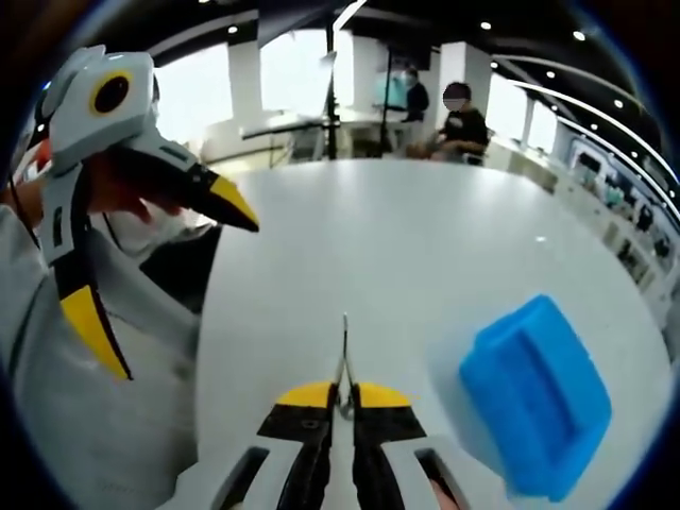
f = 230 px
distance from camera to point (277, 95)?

2.80 meters

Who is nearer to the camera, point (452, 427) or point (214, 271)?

Point (452, 427)

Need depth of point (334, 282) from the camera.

0.25 meters

